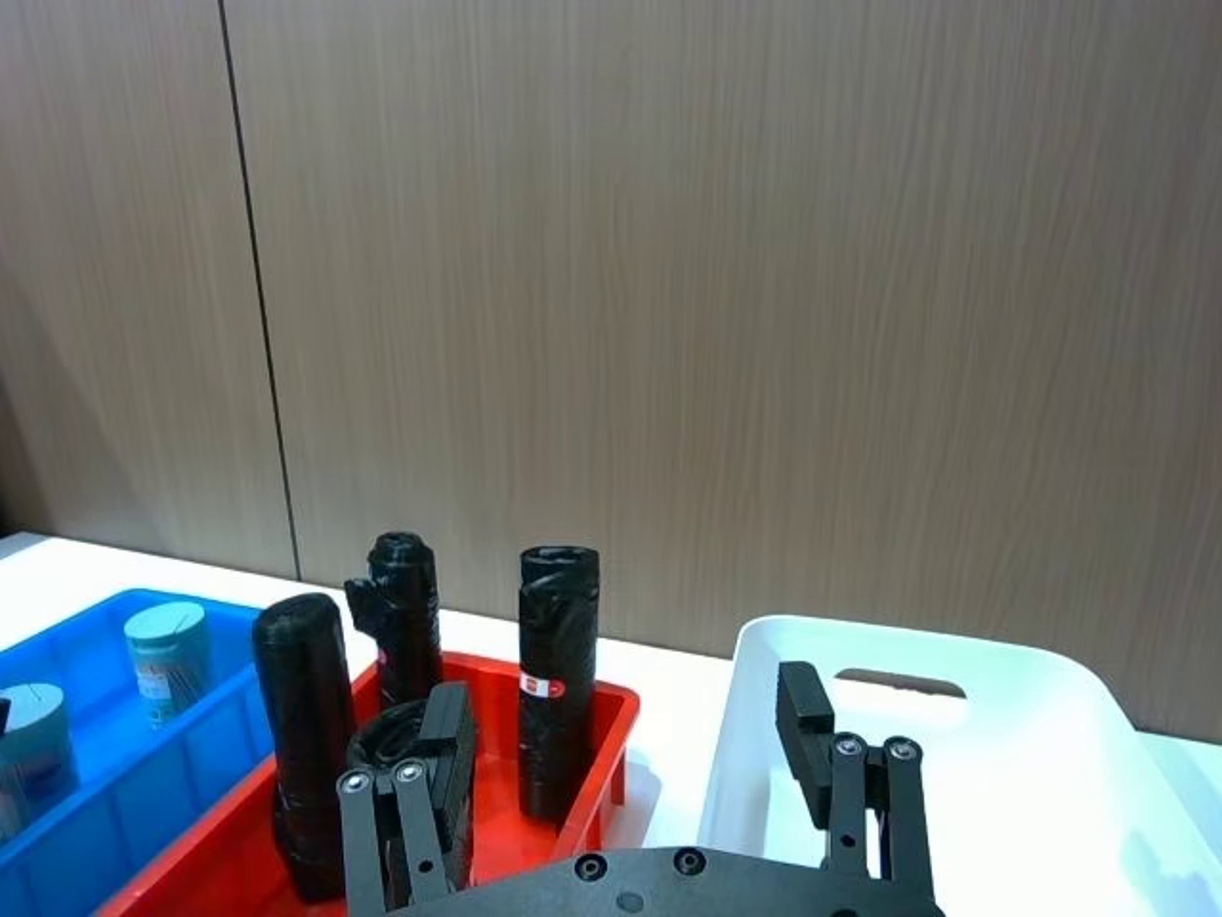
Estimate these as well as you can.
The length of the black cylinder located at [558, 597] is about 6.4 inches.
